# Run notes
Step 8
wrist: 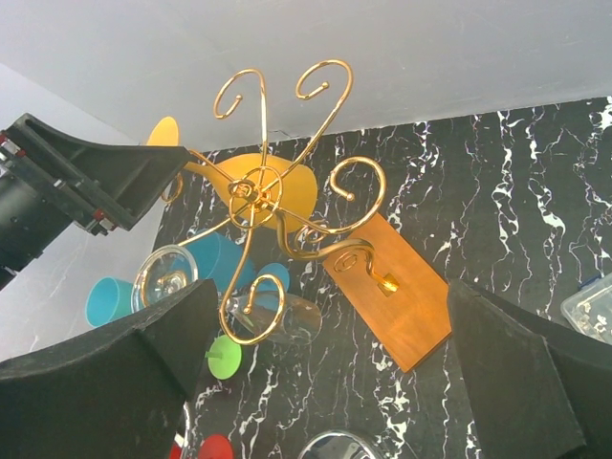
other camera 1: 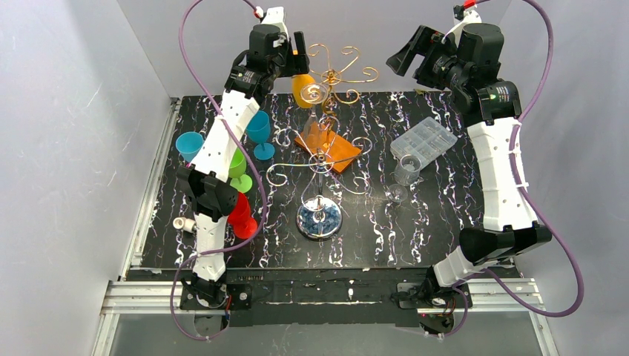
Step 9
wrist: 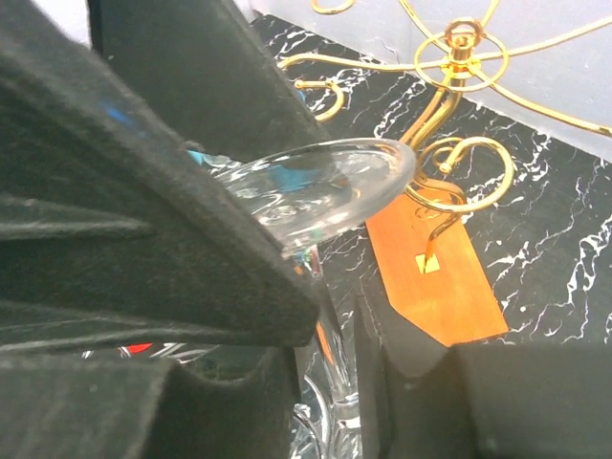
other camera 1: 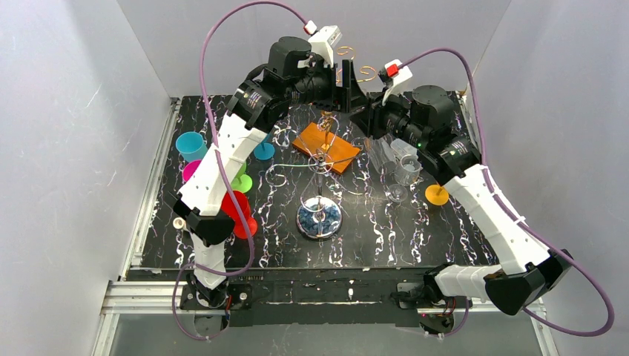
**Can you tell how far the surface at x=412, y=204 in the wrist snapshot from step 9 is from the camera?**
It's about 551 mm away.

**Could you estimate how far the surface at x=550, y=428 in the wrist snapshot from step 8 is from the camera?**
It's 75 mm away.

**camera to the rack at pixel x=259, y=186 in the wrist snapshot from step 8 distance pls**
The camera is 348 mm from the rack at pixel x=259, y=186 in the wrist snapshot from step 8.

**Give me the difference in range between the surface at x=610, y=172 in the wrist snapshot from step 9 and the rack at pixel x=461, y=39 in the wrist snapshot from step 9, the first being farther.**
Just about 291 mm.

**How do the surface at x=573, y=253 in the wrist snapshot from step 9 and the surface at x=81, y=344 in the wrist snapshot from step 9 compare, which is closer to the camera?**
The surface at x=81, y=344 in the wrist snapshot from step 9, it seems.

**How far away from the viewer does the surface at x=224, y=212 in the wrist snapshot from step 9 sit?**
Close to 65 mm.

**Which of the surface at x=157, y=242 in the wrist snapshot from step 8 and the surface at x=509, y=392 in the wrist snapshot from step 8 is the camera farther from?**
My answer is the surface at x=157, y=242 in the wrist snapshot from step 8.

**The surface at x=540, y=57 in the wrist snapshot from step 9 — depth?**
Somewhere near 514 mm.

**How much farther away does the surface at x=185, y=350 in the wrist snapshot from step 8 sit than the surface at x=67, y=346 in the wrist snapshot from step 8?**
My estimate is 35 mm.

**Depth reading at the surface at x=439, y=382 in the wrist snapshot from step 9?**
The surface at x=439, y=382 in the wrist snapshot from step 9 sits about 60 mm away.

